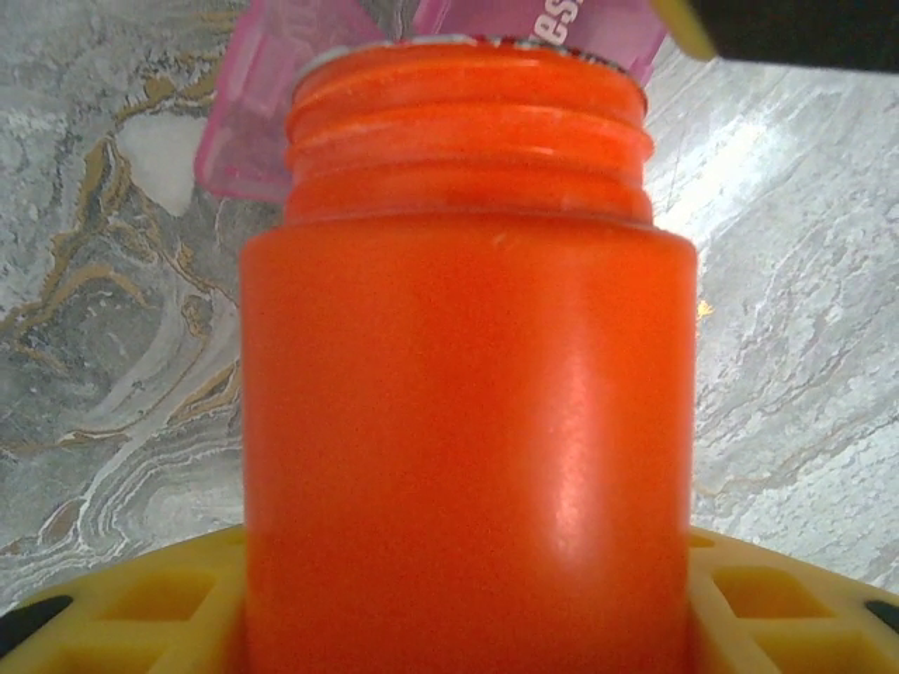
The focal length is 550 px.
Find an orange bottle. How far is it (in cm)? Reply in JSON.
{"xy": [464, 407], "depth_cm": 5.4}
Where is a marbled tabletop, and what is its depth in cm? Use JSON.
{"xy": [114, 353], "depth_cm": 12.2}
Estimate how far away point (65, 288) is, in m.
0.12
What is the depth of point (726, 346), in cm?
14.5
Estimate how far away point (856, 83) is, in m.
0.12
